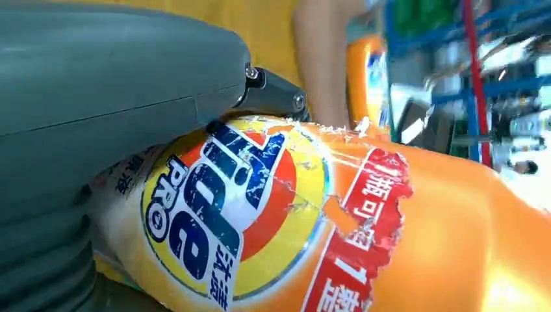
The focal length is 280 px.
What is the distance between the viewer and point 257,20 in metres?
0.362

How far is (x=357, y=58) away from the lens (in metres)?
0.441
